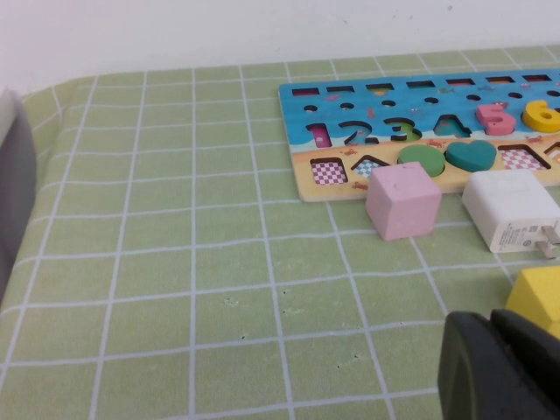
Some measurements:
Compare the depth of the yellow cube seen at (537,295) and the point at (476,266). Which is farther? The point at (476,266) is more distant.
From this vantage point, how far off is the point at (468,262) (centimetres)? 33.9 cm from the camera.
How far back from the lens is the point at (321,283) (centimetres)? Roughly 32.4 cm.
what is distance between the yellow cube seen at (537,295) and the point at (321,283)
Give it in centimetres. I get 11.7 cm.
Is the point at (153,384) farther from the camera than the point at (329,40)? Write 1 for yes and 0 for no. 0
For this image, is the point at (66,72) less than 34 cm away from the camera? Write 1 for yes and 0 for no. 0
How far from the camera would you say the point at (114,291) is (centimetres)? About 32.3 cm.
